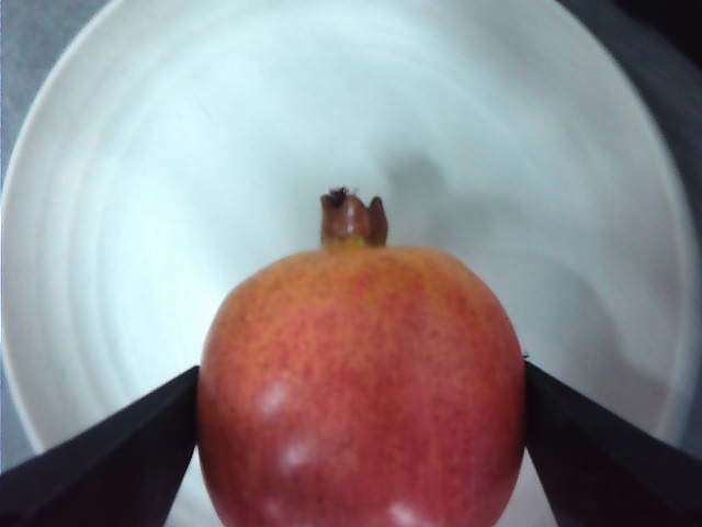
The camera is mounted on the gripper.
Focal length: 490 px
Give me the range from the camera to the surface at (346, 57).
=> Its depth is about 159 mm.
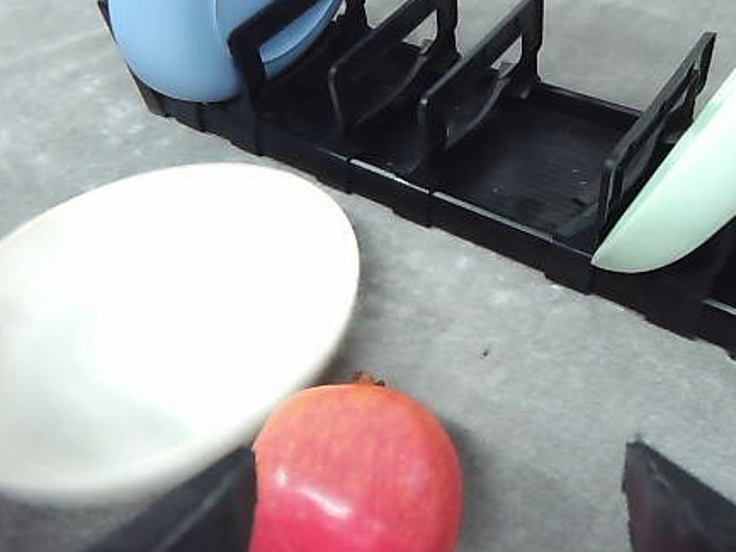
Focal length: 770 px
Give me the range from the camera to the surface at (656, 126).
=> Its depth is about 330 mm.
